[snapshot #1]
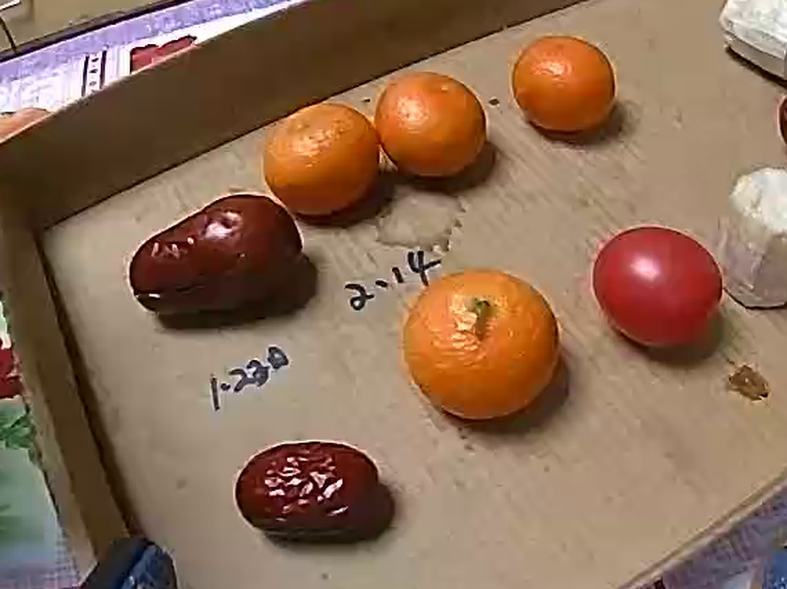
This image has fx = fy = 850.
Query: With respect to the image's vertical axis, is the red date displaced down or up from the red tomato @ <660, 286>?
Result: down
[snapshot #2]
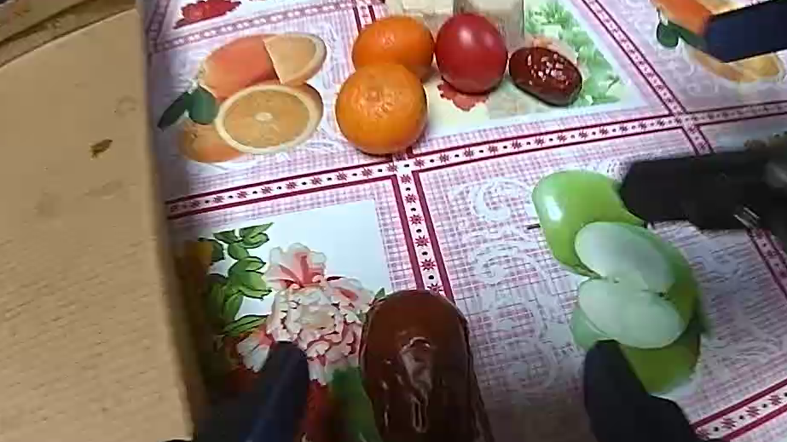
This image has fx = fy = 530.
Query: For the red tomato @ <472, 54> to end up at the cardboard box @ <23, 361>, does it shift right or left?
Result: left
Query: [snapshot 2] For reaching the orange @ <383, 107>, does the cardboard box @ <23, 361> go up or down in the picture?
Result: up
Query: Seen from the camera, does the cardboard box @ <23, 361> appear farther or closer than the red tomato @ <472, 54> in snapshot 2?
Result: closer
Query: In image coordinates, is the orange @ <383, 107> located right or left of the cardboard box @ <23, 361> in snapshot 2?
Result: right
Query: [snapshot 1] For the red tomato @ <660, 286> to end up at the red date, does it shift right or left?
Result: left
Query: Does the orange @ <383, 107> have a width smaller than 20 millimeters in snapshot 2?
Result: no
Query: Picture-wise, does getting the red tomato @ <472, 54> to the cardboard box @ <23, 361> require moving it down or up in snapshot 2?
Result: down
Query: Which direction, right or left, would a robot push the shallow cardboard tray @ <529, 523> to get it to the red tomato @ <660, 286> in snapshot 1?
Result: right
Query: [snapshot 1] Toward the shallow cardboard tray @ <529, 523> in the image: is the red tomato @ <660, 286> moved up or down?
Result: down
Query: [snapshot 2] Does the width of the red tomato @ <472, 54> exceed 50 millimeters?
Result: no
